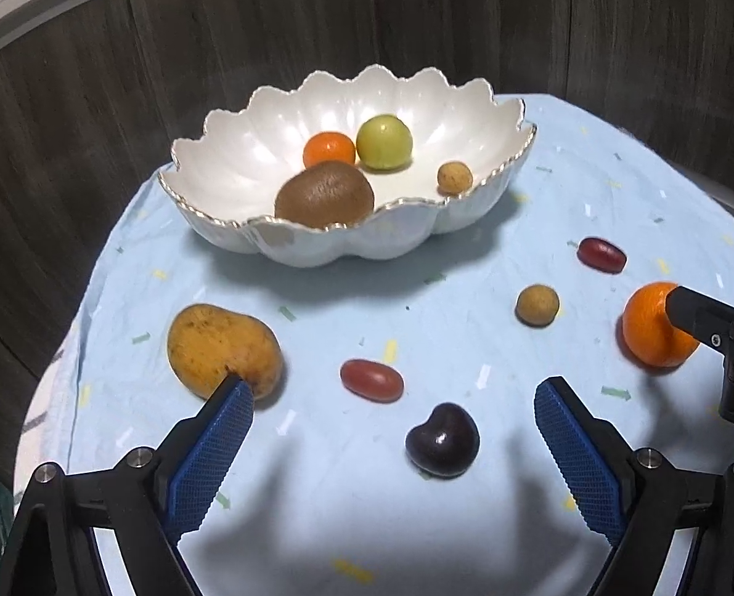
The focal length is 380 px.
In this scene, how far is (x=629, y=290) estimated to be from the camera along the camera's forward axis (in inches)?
7.54

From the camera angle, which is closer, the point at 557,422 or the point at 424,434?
the point at 557,422

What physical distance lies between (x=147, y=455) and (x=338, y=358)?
126mm

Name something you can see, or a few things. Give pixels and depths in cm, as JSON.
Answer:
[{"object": "dark cherry", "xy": [442, 440], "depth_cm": 13.4}, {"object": "red grape", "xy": [372, 381], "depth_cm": 16.8}, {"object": "scalloped white bowl", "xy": [248, 153], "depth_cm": 32.8}, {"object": "kiwi", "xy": [325, 193], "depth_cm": 21.4}, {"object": "mandarin", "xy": [651, 329], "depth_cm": 14.4}, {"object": "mango", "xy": [224, 350], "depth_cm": 16.1}]

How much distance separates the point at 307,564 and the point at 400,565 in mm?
36

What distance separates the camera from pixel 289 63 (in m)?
0.529

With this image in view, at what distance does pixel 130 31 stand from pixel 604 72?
64.0 centimetres

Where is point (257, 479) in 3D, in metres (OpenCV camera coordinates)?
(-0.049, 0.081, 0.150)

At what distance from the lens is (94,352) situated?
208 mm

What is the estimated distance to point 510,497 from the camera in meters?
0.130

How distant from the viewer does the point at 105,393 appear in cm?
18.6

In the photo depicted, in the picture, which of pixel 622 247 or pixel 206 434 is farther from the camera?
pixel 622 247

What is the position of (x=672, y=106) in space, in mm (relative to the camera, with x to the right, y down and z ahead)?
(396, -246, 326)

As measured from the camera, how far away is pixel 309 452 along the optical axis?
0.519ft

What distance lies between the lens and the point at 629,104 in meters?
0.376

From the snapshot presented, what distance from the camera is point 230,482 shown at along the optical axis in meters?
0.150

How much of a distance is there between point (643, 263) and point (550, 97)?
33.5cm
